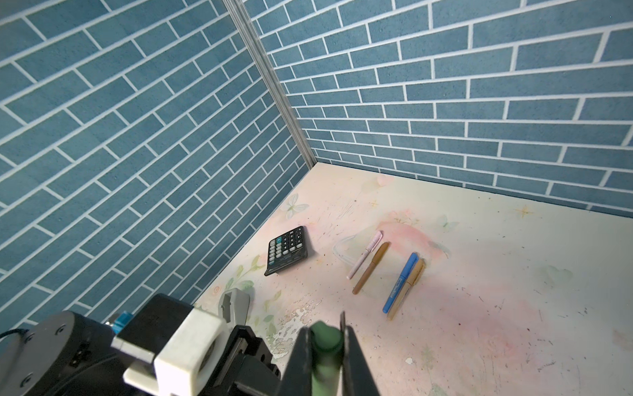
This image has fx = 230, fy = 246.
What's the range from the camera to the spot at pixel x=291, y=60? 67.3 centimeters
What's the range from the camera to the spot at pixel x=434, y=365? 35.9 centimeters
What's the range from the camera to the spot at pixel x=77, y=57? 48.1 centimeters
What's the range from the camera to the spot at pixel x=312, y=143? 88.8 centimeters
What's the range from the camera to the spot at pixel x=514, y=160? 45.4 centimeters
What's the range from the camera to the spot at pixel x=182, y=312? 12.5 centimeters
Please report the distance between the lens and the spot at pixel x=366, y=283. 50.2 centimeters
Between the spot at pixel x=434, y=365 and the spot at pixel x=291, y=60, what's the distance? 75.2 centimeters
